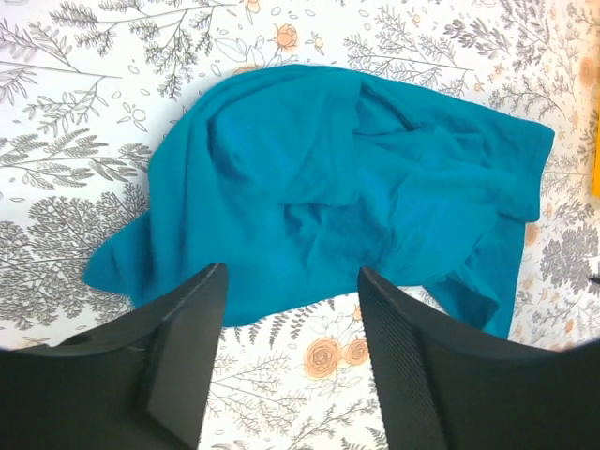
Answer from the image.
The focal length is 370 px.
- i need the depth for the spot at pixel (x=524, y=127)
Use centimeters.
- Roughly 42.1 cm.
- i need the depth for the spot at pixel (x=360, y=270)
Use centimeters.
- Roughly 16.1 cm.
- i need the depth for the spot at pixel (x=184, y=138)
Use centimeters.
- Roughly 24.0 cm.
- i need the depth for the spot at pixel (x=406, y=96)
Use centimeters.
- Roughly 33.7 cm.
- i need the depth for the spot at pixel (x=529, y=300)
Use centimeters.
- Roughly 48.6 cm.
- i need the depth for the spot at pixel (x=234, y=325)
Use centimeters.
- Roughly 28.1 cm.
